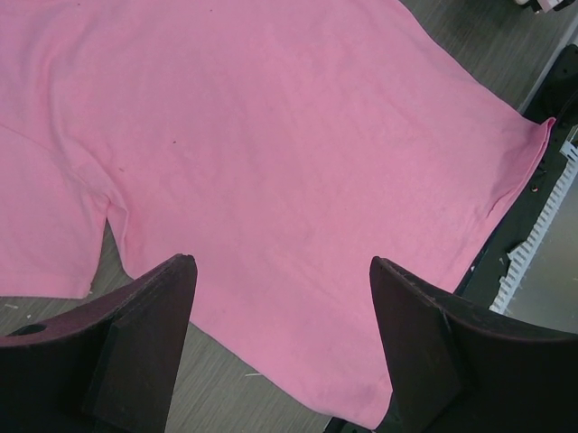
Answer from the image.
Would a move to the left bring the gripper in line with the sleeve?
Yes.
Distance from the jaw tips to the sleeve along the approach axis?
About 13.7cm.
